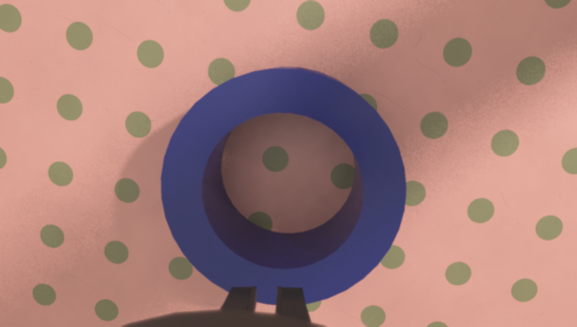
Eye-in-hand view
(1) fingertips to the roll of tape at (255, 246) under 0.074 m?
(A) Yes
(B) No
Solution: (B)
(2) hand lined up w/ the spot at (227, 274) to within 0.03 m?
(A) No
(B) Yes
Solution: (A)
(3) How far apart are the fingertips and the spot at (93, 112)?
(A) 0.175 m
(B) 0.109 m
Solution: (A)
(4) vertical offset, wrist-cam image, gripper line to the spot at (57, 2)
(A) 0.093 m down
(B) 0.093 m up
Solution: (B)
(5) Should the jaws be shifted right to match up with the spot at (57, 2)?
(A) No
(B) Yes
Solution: (A)
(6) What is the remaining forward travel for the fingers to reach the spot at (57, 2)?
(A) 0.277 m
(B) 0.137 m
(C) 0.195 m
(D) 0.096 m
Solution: (B)
